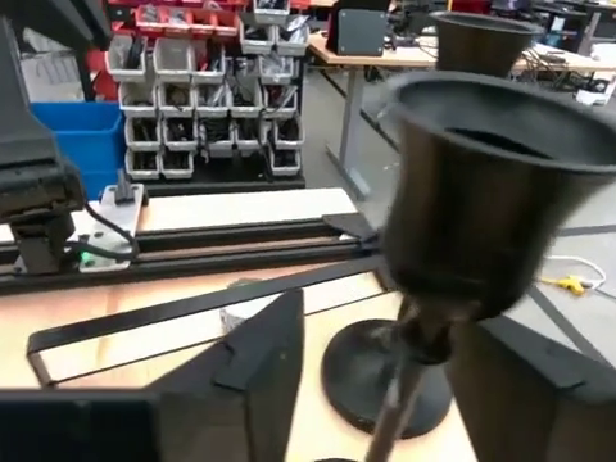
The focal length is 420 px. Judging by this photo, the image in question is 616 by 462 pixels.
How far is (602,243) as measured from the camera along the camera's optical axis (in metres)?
2.19

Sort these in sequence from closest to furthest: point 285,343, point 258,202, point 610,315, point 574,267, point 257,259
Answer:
point 285,343 < point 257,259 < point 258,202 < point 610,315 < point 574,267

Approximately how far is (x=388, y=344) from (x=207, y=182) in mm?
2001

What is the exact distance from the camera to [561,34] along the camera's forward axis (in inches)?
169.73

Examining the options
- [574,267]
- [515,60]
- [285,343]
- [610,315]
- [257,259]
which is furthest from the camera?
[574,267]

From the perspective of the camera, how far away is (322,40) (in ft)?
6.77

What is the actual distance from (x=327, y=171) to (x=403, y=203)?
2.56 meters

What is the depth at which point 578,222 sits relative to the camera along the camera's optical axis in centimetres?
235.8

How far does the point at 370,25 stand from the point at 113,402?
6.902 ft

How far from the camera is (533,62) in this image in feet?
7.14

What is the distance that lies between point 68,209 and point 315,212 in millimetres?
315

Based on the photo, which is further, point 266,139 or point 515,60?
point 266,139

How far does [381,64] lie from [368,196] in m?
0.74

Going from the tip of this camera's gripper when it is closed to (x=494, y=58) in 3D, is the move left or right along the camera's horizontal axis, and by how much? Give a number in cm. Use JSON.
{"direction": "right", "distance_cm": 3.7}

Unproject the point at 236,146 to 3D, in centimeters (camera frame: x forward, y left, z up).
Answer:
(211.2, 35.7, 42.3)

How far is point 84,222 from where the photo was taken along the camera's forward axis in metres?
0.52

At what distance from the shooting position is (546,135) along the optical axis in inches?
2.70

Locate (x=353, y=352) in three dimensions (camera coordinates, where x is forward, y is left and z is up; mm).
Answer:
(213, -24, -63)

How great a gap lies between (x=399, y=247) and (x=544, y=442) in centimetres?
3.6

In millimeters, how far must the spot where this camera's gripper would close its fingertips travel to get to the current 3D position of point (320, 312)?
147

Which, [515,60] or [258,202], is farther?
[258,202]

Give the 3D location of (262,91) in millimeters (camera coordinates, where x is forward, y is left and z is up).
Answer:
(2026, 219, 675)

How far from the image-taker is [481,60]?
11.6cm

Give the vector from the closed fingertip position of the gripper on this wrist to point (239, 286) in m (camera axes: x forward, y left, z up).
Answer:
(0.109, 0.051, -0.010)

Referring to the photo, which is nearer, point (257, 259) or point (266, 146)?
point (257, 259)

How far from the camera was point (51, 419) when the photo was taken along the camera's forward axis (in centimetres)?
3.6

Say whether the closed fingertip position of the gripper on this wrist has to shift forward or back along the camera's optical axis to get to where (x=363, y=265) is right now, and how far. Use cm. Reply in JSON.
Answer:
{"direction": "forward", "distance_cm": 13.2}
